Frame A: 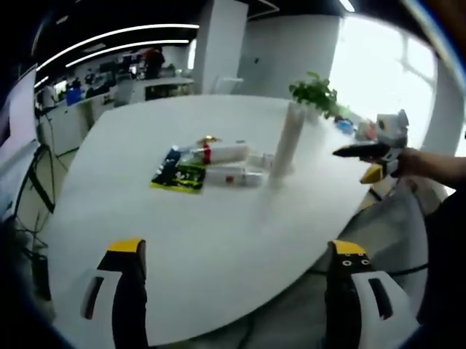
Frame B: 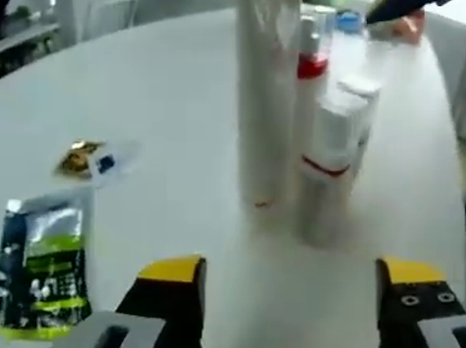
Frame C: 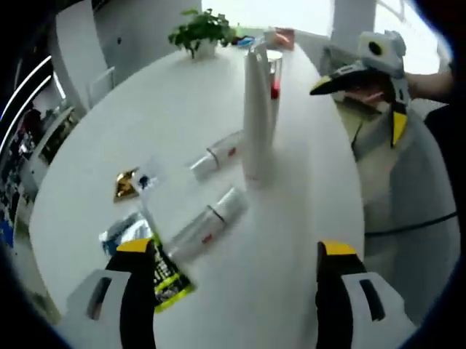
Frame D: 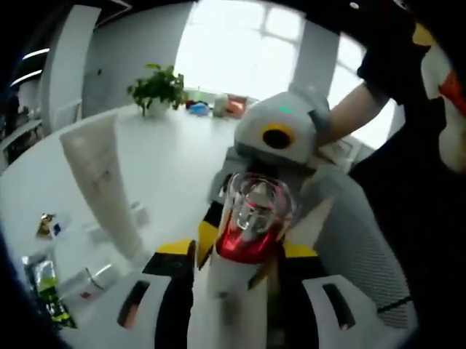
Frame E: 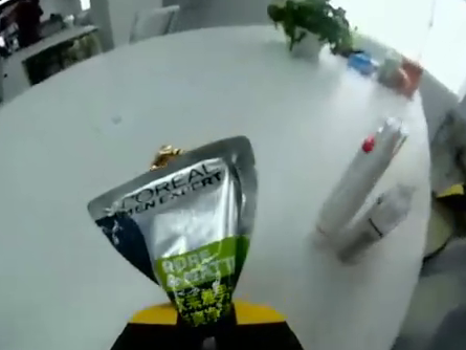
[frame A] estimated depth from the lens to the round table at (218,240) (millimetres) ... 231
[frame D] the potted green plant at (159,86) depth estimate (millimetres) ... 667
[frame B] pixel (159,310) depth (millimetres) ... 78
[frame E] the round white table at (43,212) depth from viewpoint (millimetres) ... 241
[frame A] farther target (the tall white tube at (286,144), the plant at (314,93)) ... plant
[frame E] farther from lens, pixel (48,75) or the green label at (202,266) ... pixel (48,75)
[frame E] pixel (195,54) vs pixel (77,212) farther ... pixel (195,54)
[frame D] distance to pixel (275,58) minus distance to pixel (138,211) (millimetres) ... 1543
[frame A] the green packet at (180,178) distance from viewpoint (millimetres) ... 326
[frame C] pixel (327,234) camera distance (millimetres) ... 178
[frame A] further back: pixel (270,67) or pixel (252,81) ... pixel (252,81)
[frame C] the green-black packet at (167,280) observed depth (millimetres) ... 153
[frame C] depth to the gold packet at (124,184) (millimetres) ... 238
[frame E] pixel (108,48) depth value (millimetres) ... 2117
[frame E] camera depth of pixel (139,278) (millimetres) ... 210
